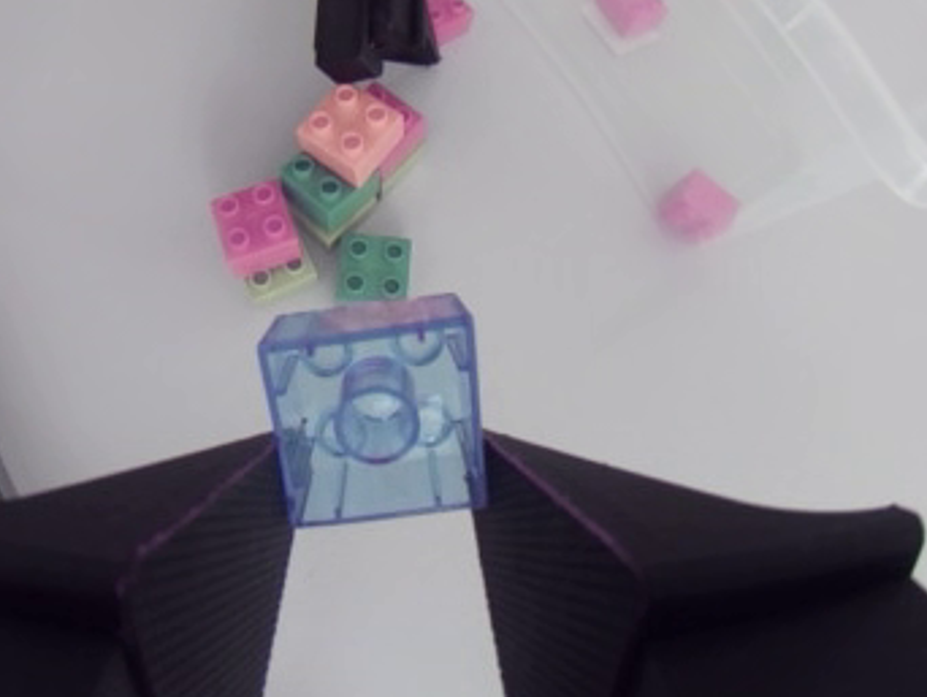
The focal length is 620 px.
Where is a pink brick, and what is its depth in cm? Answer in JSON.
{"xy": [258, 231], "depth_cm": 25.1}
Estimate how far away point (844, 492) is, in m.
0.28
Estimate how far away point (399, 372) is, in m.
0.09
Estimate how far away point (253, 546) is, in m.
0.07
